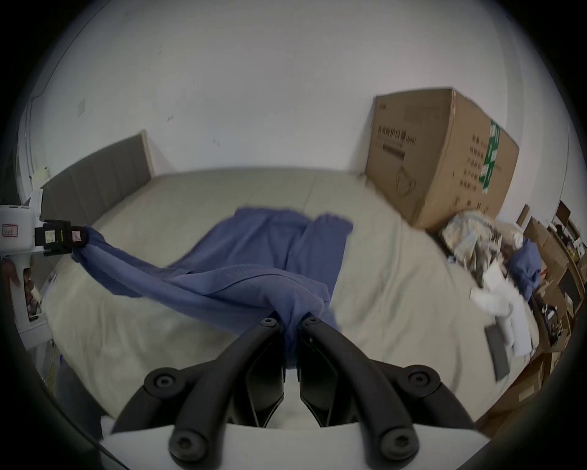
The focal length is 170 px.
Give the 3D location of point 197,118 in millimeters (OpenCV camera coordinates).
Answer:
(-590, -718, 800)

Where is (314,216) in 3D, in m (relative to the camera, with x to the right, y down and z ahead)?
(0.065, -0.060, 0.532)

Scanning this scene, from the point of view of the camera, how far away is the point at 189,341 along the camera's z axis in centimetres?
21.6

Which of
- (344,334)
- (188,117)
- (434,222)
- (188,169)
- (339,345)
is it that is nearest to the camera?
(339,345)

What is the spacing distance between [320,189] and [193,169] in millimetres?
892

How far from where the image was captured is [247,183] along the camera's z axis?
744 mm

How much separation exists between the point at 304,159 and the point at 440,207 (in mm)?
766

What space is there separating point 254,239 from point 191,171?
0.904 metres

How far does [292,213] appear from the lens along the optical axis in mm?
503

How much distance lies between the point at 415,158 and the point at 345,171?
0.517 m

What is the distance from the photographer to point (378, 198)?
682 millimetres

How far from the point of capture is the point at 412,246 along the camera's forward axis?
1.416ft

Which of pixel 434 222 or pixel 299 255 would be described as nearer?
pixel 299 255

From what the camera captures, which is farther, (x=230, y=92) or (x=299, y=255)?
(x=230, y=92)

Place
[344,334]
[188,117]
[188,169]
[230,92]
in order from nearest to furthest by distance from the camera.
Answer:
[344,334], [230,92], [188,117], [188,169]

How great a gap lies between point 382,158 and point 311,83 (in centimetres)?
54.8

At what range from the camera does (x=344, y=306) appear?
290 mm

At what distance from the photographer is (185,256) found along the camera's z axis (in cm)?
36.9

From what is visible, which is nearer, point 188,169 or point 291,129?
point 291,129

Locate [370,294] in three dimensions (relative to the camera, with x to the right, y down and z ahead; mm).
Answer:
(152, 116, 309)

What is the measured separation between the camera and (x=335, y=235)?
0.442 m

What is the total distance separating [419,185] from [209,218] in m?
0.702

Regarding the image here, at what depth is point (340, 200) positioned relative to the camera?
63.8 cm
